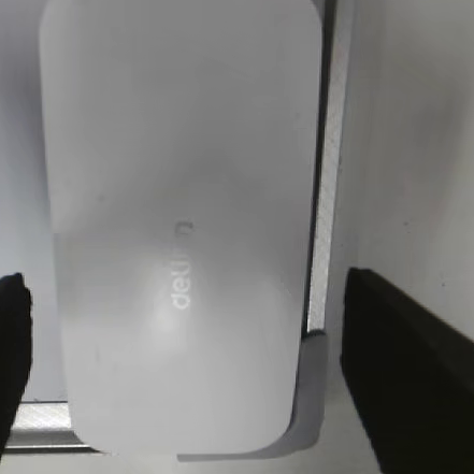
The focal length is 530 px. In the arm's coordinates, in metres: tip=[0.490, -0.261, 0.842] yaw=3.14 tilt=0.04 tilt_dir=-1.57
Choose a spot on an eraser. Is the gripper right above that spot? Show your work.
Eraser: pixel (183, 173)
Where the gripper would land: (184, 280)
Gap right in the picture ≈ 0.000 m
Gap up in the picture ≈ 0.027 m
Picture right, in the arm's axes = (cos(yaw), sin(yaw)) = (cos(3.14), sin(3.14)) = (-1.000, 0.002)
Picture up, in the arm's axes = (-sin(yaw), cos(yaw)) = (-0.002, -1.000)
Move = gap right × picture right + gap up × picture up = 0.000 × (-1.000, 0.002) + 0.027 × (-0.002, -1.000) = (0.000, -0.027) m
Target = tip + move = (0.490, -0.261) + (0.000, -0.027) = (0.490, -0.288) m
Distance to move = √(0.000² + (-0.027)²) = 0.027 m
Lined up (within 0.02 m)? 0.027 ≥ 0.02, so no
